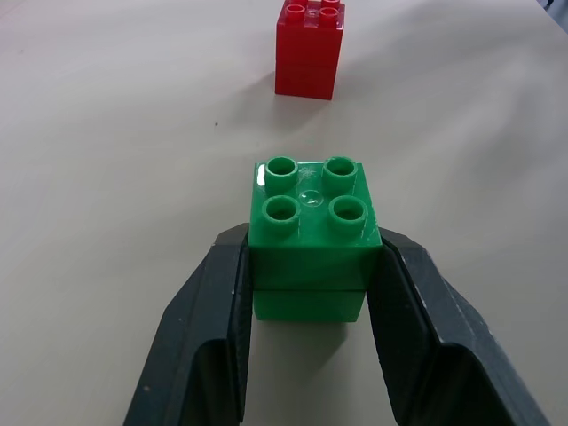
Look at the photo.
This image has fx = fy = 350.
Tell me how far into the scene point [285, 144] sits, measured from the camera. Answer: 17.0 cm.
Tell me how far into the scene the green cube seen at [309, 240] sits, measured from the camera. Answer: 8.1 cm.
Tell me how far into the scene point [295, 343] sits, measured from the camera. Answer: 9.7 cm.
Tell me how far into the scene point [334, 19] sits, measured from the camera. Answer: 16.7 cm.
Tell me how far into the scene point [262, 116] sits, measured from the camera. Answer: 18.4 cm.
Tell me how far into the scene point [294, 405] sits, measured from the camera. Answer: 8.7 cm.
